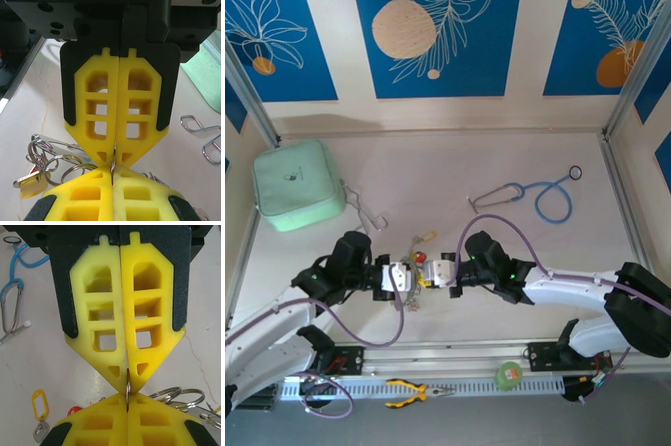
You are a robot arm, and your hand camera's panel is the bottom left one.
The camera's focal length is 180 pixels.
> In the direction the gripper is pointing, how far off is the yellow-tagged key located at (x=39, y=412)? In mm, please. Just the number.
115
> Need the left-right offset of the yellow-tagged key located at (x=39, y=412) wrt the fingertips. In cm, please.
12.6 to the left
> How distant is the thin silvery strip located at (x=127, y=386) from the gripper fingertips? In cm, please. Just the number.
1.8
